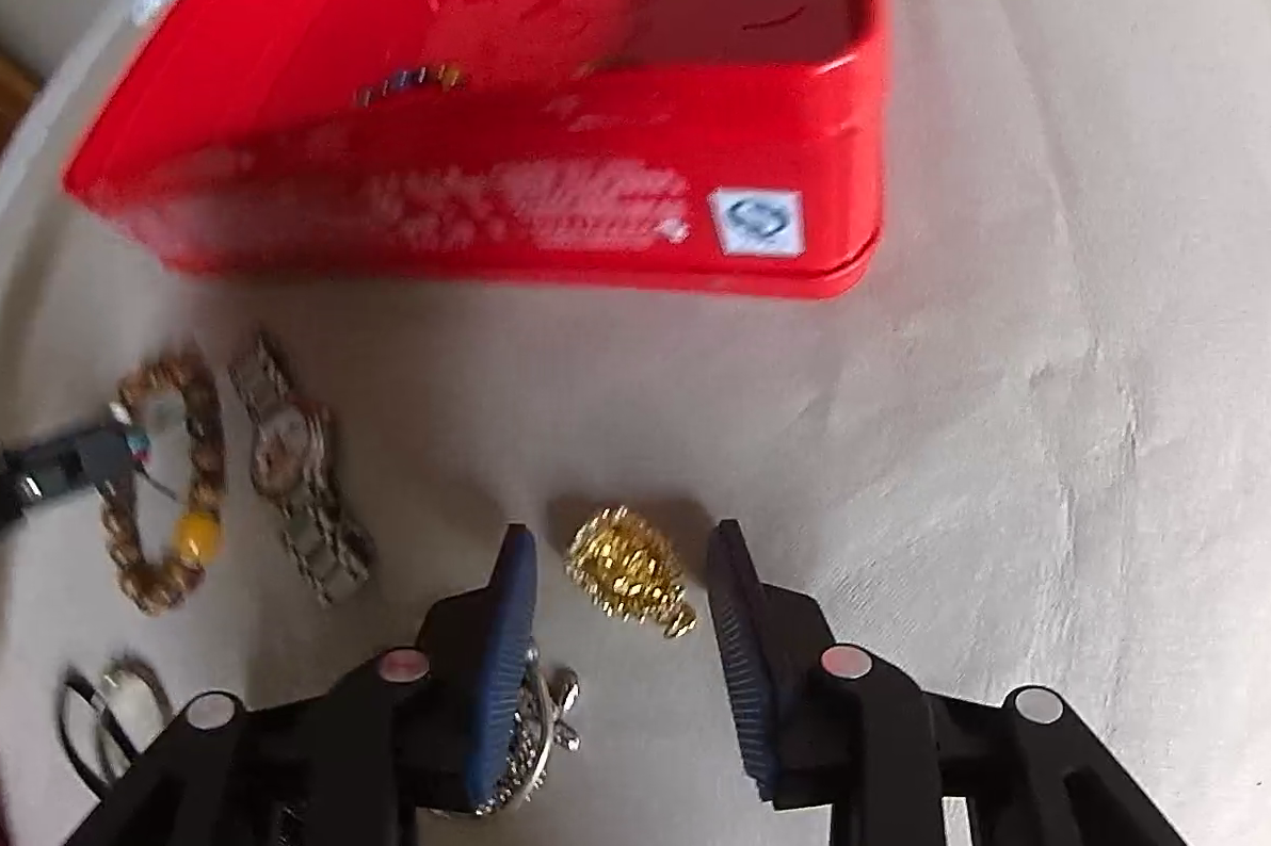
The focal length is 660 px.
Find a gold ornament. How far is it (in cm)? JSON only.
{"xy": [629, 565], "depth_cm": 12.3}
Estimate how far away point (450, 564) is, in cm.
14.2
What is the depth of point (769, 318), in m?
0.141
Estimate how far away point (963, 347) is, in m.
0.126
